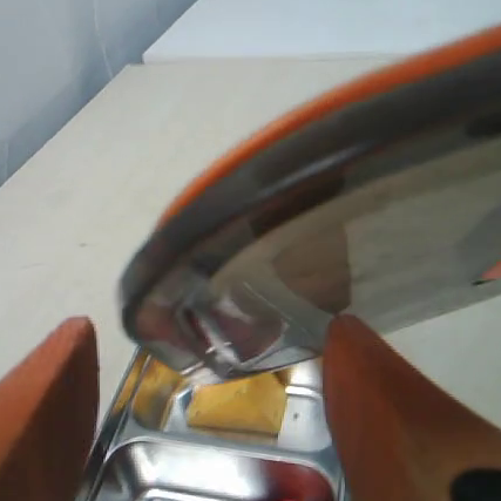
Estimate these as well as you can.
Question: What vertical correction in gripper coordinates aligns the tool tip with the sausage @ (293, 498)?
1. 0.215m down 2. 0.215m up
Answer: 1.

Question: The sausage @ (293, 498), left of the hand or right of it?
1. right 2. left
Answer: 1.

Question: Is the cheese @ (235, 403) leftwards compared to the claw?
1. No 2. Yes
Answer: 1.

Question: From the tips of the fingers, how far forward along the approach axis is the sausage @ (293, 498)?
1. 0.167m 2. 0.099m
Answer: 1.

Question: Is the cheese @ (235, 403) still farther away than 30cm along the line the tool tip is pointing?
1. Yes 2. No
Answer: 2.

